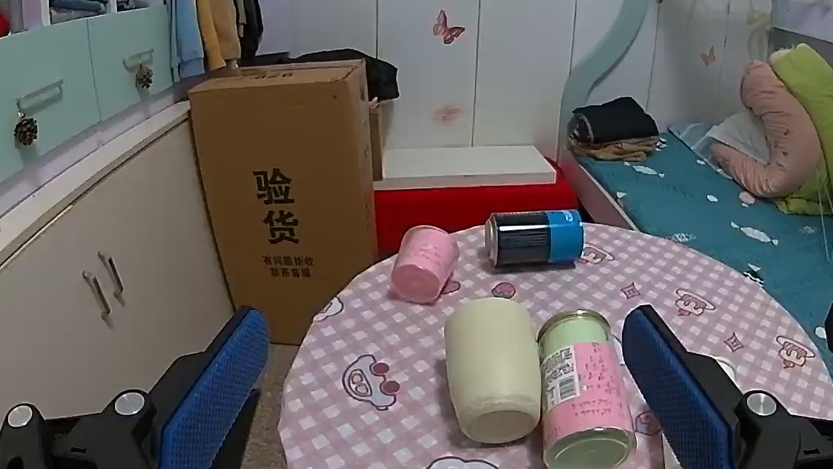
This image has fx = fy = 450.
**What gripper opening do I need for the pink cup? In centimetres, please. A rough figure will do. Tell me briefly.**
6 cm, roughly.

**Before I go further, how long is the pink cup? In centimetres, please. A rough figure will do. Answer in a sentence.**
It's about 9 cm long.

**Estimate the real-world distance between the pink cup at column 426, row 258 and the cardboard box at column 281, row 136. In centimetres, please. A rough figure will do. Tell me briefly.**
~73 cm

**Identify the one closer to the camera: the pink cup or the cardboard box at column 281, row 136. Tell me briefly.**
The pink cup.

